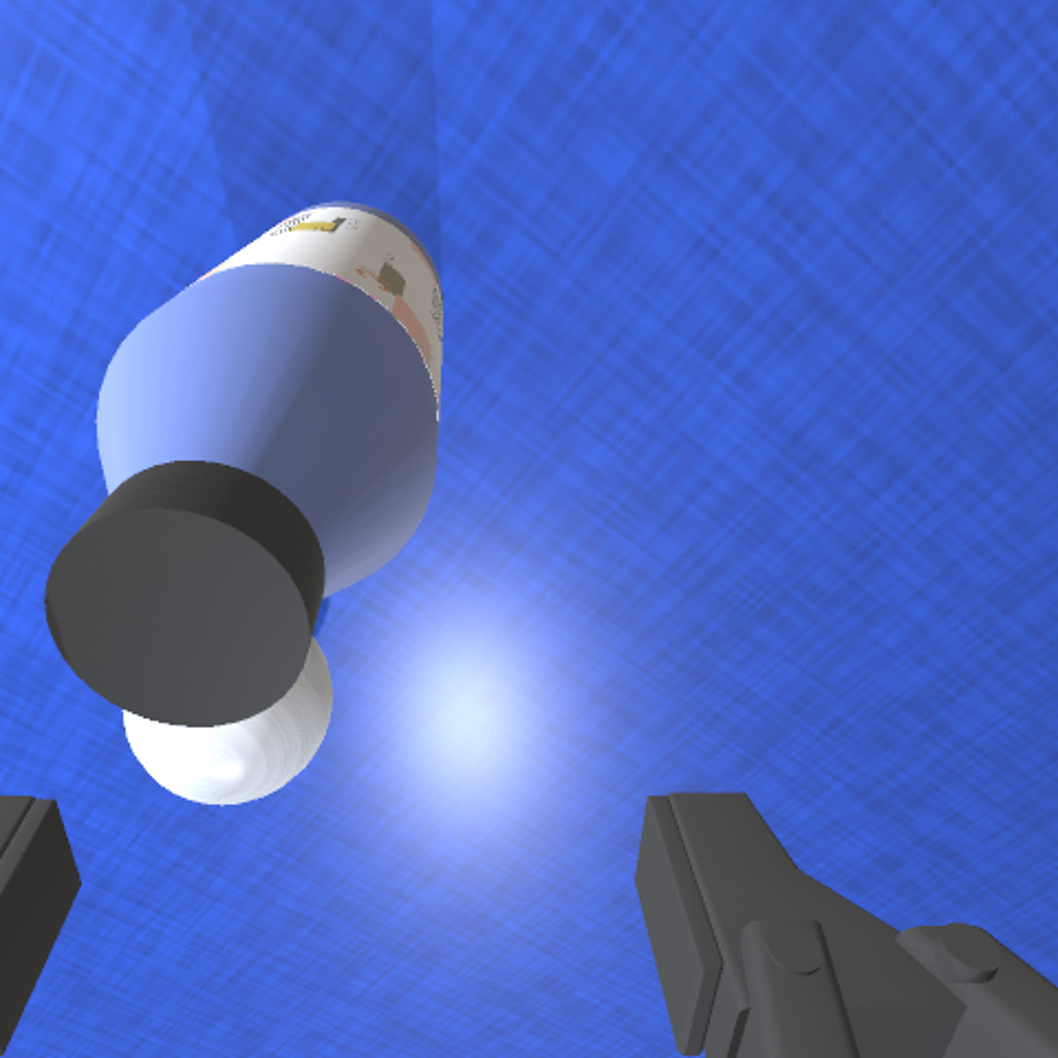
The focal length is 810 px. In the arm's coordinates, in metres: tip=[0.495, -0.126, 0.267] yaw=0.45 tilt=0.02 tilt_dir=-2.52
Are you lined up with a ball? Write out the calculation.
Ball: at (243, 746)
Spot straight below the gripper: (415, 377)
Gap right in the picture ≈ -0.049 m
Gap up in the picture ≈ -0.092 m
Picture right, in the arm's axes = (cos(yaw), sin(yaw)) = (cos(0.45), sin(0.45)) = (0.900, 0.435)
Picture up, in the arm's axes = (-sin(yaw), cos(yaw)) = (-0.435, 0.900)
Move = gap right · picture right + gap up · picture up = -0.049 · (0.900, 0.435) + (-0.092) · (-0.435, 0.900) = (-0.004, -0.104) m
New position = tip + move = (0.495, -0.126) + (-0.004, -0.104) = (0.491, -0.230) m
Distance to move = √((-0.004)² + (-0.104)²) = 0.104 m
Lined up (within 0.02 m)? 0.104 ≥ 0.02, so no
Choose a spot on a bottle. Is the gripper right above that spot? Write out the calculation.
Bottle: at (285, 408)
Spot straight below the gripper: (415, 377)
Gap right in the picture ≈ -0.012 m
Gap up in the picture ≈ 0.038 m (measured in the arm's xy plane; from this camera angle, the point appears below the landing spot)
Picture right, in the arm's axes = (cos(yaw), sin(yaw)) = (cos(0.45), sin(0.45)) = (0.900, 0.435)
Picture up, in the arm's axes = (-sin(yaw), cos(yaw)) = (-0.435, 0.900)
Move = gap right · picture right + gap up · picture up = -0.012 · (0.900, 0.435) + 0.038 · (-0.435, 0.900) = (-0.027, 0.029) m
New position = tip + move = (0.495, -0.126) + (-0.027, 0.029) = (0.468, -0.097) m
Distance to move = √((-0.027)² + 0.029²) = 0.040 m
Lined up (within 0.02 m)? 0.040 ≥ 0.02, so no
